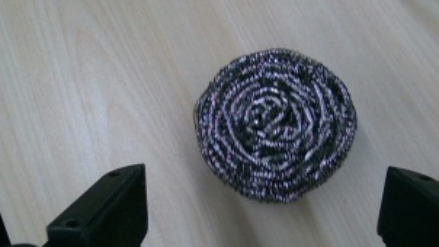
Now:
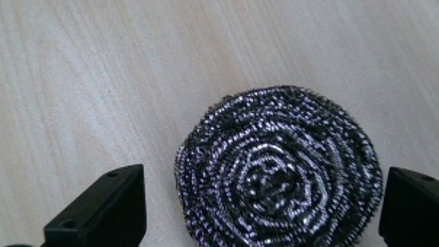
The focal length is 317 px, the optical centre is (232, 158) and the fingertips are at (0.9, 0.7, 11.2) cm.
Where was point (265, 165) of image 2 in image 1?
[265, 103]
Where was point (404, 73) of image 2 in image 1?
[374, 50]
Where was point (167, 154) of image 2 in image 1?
[184, 118]
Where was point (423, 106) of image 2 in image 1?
[391, 76]
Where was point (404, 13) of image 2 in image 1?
[372, 5]
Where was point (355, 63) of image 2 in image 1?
[334, 44]
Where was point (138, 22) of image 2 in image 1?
[159, 16]
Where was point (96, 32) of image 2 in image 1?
[125, 25]
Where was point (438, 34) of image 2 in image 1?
[399, 20]
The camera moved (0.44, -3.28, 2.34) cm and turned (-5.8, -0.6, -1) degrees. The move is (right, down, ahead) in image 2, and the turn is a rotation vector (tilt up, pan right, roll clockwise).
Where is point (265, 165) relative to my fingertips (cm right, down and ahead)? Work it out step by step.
In image 1: (265, 103)
Lens distortion: small
Corrected for the turn = (265, 103) rotated by (5.8, 0.6, 1) degrees = (270, 70)
Disparity in y = 70 − 165 = -95 px
Pixels from centre = 70 − 158 = -88 px
Depth = (focal length × move down − pixels from centre × move ahead) / disparity = (317 × (-3.28) − (-88) × 2.34) / (-95) = (-1039.76 − (-205.92)) / (-95) = -833.84 / (-95) = 8.8 cm
Right of the camera = (x − centre x) × depth / focal length = (265 − 232) × 8.8 / 317 = 0.9 cm
Down from the camera = (y − centre y) × depth / focal length = (165 − 158) × 8.8 / 317 = 0.2 cm
From the fingertips = (right, down, depth) − fingertips = (0.9, 0.2, 8.8) − (0.9, 0.7, 11.2) = (0.0, -0.5, -2.4) cm
Between the fingers? maybe
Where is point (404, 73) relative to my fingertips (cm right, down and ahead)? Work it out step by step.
In image 1: (374, 50)
Lens distortion: small
Corrected for the turn = (374, 50) rotated by (5.8, 0.6, 1) degrees = (386, 15)
Disparity in y = 15 − 73 = -58 px
Pixels from centre = 15 − 158 = -143 px
Depth = (focal length × move down − pixels from centre × move ahead) / disparity = (317 × (-3.28) − (-143) × 2.34) / (-58) = (-1039.76 − (-334.62)) / (-58) = -705.14 / (-58) = 12.2 cm
Right of the camera = (x − centre x) × depth / focal length = (404 − 232) × 12.2 / 317 = 6.6 cm
Down from the camera = (y − centre y) × depth / focal length = (73 − 158) × 12.2 / 317 = -3.3 cm
From the fingertips = (right, down, depth) − fingertips = (6.6, -3.3, 12.2) − (0.9, 0.7, 11.2) = (5.7, -4.0, 1.0) cm
Between the fingers? no
